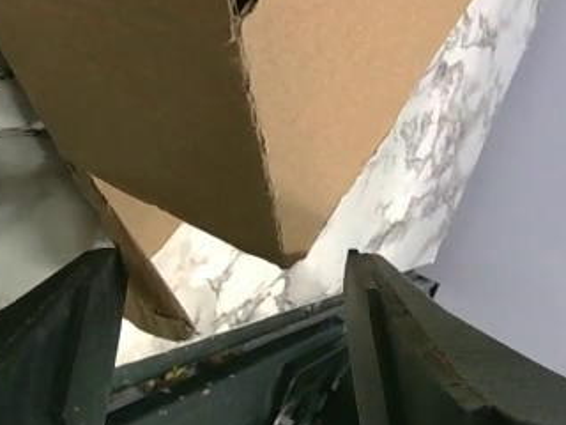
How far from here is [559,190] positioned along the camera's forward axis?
72.6 centimetres

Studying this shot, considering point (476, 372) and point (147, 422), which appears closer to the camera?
point (476, 372)

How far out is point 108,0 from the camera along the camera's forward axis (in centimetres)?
9.3

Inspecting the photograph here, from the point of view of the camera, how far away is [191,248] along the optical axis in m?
0.249

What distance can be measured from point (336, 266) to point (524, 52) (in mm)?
428

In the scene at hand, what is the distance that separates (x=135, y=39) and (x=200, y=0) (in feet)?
0.061

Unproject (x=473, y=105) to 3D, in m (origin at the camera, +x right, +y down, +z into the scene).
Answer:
(0.163, -0.092, 0.594)

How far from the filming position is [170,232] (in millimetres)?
217

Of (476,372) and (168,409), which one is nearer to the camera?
(476,372)

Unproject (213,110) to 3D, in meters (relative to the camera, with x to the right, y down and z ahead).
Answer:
(-0.010, -0.015, 0.099)

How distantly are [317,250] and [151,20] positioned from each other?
29.4cm

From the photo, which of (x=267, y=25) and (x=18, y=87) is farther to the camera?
(x=18, y=87)

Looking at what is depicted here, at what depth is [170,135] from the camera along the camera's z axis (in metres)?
0.113

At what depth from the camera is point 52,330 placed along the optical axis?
0.334 ft

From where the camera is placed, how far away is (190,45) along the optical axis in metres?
0.090

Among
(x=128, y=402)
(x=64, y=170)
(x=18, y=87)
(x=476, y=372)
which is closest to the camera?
(x=476, y=372)

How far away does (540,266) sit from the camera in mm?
736

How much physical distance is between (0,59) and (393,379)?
10.0 cm

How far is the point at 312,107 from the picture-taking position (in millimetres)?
110

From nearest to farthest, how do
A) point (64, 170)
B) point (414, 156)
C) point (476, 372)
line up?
point (476, 372) → point (64, 170) → point (414, 156)

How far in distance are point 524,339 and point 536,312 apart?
0.103 feet

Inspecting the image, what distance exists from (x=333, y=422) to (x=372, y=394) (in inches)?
14.81

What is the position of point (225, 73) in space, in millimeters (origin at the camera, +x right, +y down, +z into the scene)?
(-8, -18, 90)
